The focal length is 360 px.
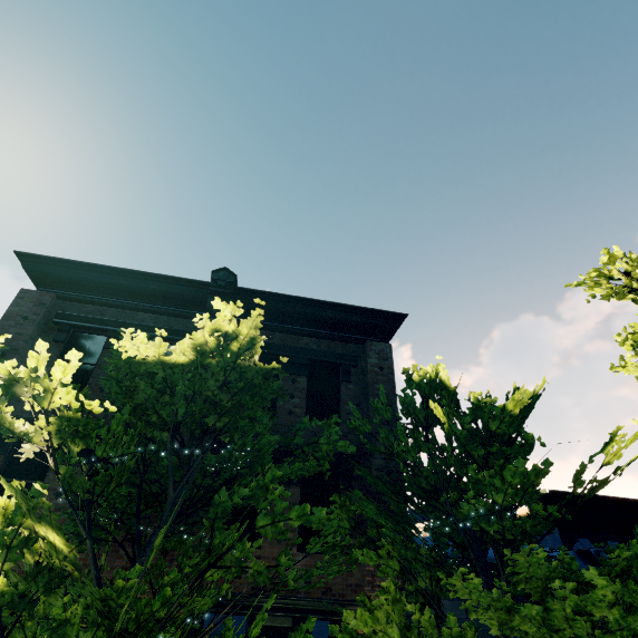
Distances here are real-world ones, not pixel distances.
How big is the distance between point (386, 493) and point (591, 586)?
3566 millimetres

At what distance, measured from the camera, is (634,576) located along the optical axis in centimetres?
420

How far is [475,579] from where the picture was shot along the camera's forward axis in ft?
14.4

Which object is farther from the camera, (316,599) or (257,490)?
(316,599)

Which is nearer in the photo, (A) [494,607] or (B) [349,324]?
(A) [494,607]

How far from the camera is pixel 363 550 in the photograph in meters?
5.94

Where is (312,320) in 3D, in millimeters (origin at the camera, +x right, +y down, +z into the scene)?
(-218, 106, 11405)

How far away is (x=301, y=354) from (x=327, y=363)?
0.83 metres

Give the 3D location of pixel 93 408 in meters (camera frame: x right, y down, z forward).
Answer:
(-2.54, 1.02, 3.86)

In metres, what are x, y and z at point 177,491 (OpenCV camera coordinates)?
(-2.13, 2.61, 5.18)

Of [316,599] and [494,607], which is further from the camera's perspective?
[316,599]

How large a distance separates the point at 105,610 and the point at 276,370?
3.62 meters

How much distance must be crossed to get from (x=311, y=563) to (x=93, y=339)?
8122mm

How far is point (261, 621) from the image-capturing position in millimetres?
3377

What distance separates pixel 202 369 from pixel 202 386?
329mm

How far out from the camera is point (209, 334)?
5576 millimetres

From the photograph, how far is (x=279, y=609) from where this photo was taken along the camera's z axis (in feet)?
22.8

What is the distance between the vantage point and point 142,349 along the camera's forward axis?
5.30 metres

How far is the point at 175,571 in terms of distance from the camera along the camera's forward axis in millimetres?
3625

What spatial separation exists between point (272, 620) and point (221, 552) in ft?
14.4

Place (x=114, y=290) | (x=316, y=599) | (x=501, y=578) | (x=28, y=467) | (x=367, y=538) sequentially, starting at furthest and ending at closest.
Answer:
(x=114, y=290)
(x=28, y=467)
(x=316, y=599)
(x=367, y=538)
(x=501, y=578)

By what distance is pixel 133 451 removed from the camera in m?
4.97

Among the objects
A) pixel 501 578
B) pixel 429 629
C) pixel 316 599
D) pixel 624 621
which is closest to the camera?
pixel 624 621
